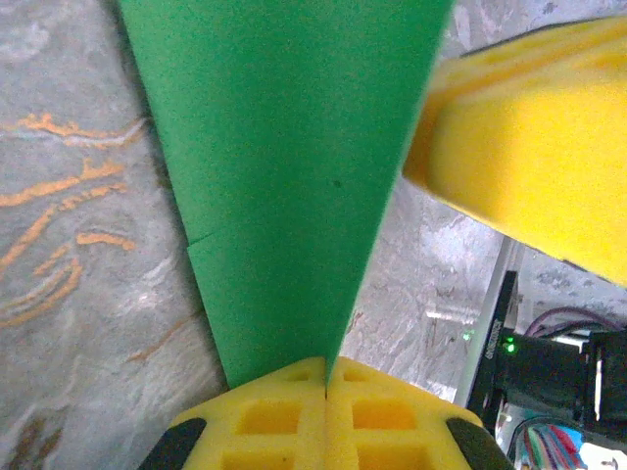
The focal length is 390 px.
At what distance from the camera does the paper located at (284,147) appear? 6.5 centimetres.
How far back from the lens is the point at (195,360)? 7.3 centimetres.
By what amount is the point at (456,287) deeper than the point at (361,240)? 16.1 centimetres.
